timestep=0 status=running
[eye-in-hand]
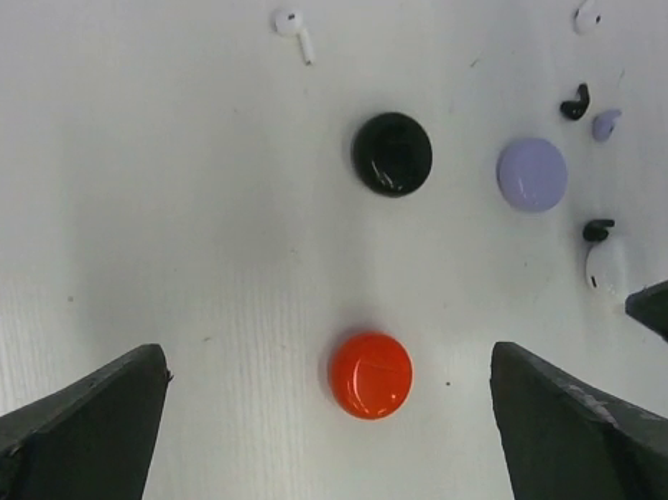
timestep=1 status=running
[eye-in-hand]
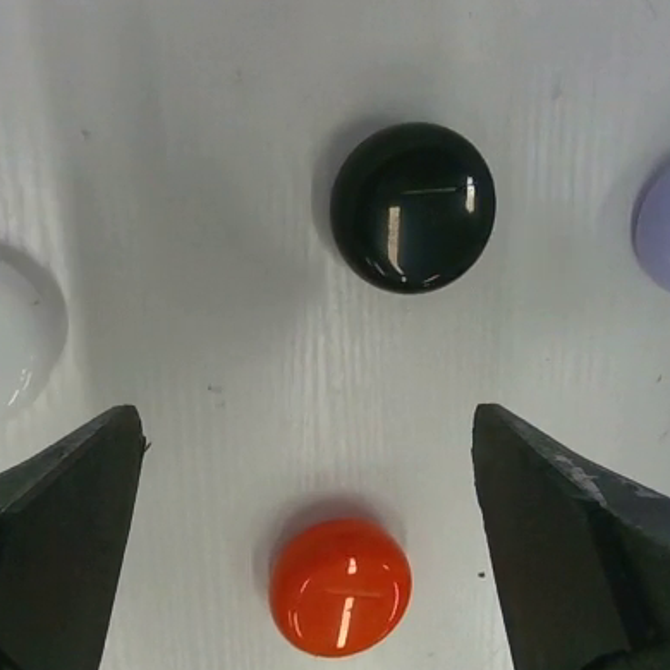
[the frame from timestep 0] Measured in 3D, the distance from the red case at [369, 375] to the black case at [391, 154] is 12.5cm.
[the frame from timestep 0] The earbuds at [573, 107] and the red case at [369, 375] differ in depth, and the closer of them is the red case.
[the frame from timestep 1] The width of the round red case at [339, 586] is 4.8cm.
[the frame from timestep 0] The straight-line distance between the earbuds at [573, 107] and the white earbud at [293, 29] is 20.6cm.
